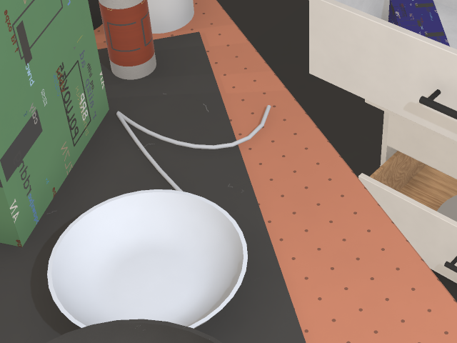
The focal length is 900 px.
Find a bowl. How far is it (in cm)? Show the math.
Pixel: (148, 260)
Edge pixels: (50, 258), (247, 259)
Size in pixels = sqrt((247 - 50)^2 + (259 - 258)^2) = 197 px
Physical size ≈ 14.0 cm
Depth = focal length * physical size / size in pixels = 900 * 14.0 / 197 = 64.0 cm
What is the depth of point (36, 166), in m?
0.69
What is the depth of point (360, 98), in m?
2.24
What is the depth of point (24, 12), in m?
0.64
